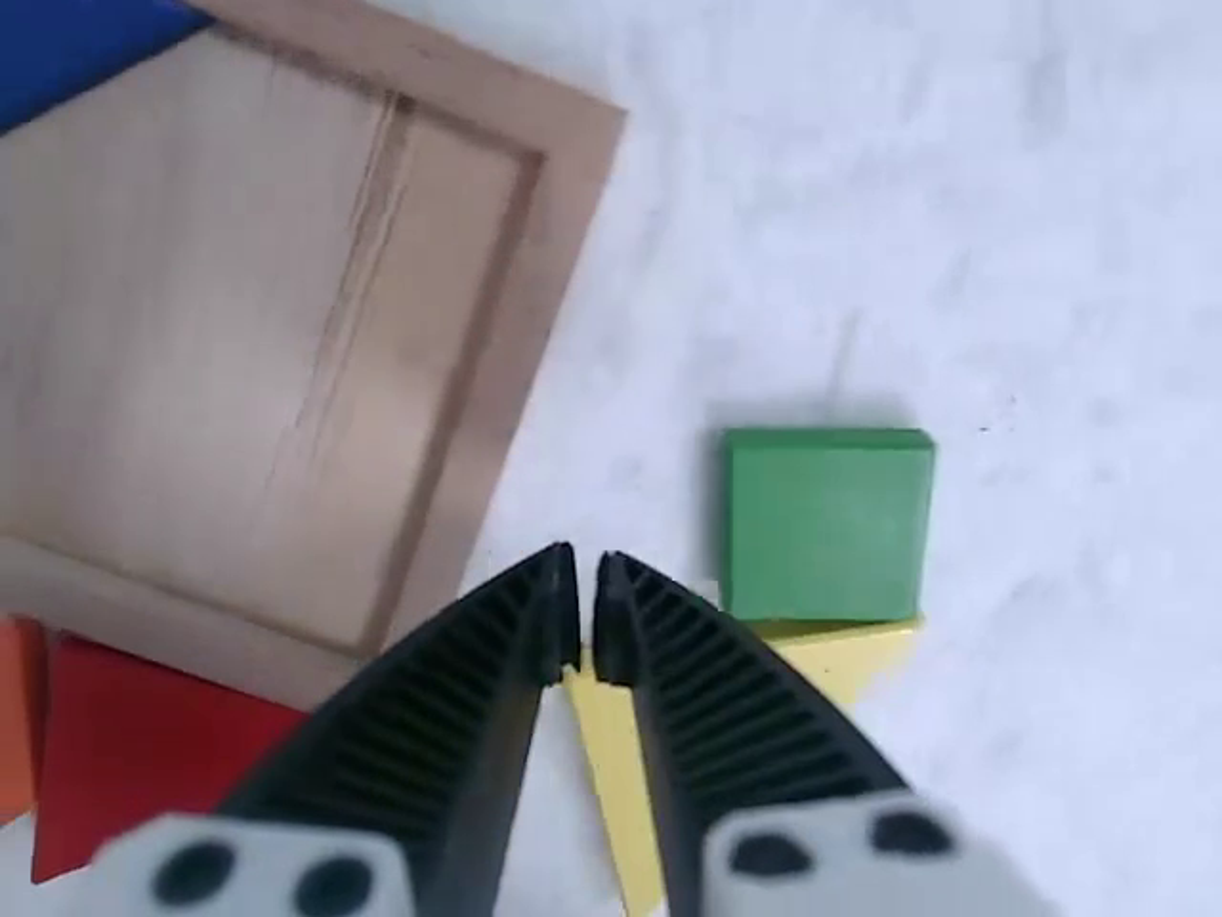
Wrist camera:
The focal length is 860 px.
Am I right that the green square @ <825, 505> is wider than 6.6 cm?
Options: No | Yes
No

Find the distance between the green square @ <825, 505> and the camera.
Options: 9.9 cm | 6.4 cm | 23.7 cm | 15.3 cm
15.3 cm

